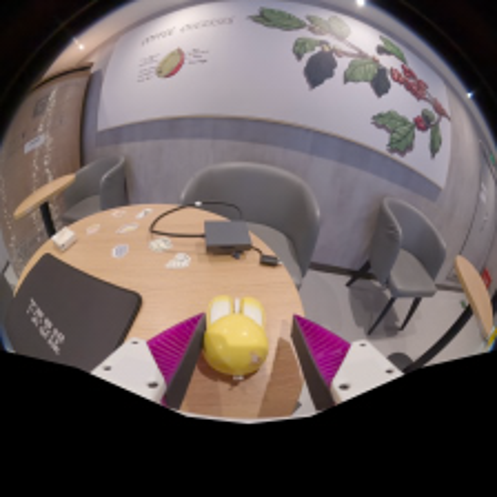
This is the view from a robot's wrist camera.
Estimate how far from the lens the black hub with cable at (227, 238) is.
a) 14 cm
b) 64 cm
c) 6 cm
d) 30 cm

d)

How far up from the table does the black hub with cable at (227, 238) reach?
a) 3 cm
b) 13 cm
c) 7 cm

a)

